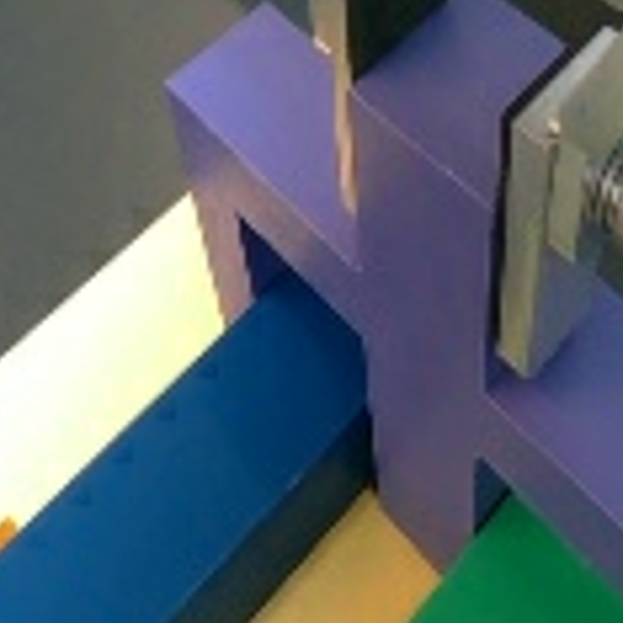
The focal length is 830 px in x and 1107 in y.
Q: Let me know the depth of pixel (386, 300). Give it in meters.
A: 0.16 meters
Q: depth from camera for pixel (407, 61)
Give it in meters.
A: 0.14 meters
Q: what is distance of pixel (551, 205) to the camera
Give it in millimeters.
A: 115 millimeters
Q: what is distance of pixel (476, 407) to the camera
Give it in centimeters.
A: 15 centimeters
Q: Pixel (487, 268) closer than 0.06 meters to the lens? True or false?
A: false
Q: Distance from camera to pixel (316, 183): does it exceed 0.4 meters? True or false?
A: false
